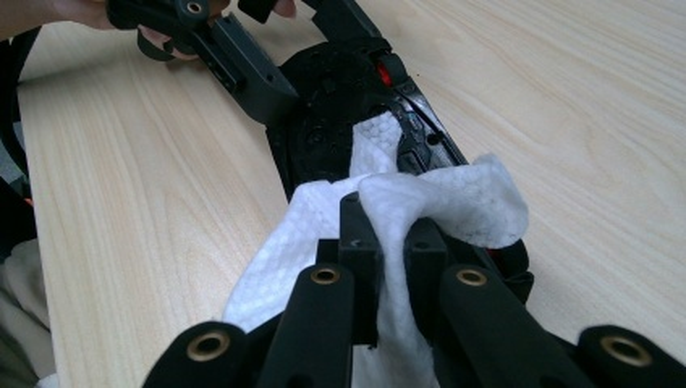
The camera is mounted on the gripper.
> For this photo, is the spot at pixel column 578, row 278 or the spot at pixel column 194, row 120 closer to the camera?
spot at pixel column 578, row 278
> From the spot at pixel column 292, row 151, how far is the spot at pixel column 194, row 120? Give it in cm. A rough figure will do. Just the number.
10
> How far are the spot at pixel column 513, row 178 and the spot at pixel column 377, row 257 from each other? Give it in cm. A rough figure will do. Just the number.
11
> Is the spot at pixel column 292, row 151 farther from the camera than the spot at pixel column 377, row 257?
yes
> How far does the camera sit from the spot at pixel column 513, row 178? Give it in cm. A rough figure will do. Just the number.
16
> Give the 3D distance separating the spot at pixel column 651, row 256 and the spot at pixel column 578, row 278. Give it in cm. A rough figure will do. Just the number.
3
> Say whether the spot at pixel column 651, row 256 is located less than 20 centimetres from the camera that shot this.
yes
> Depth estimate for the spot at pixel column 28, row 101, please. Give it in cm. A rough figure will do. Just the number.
26
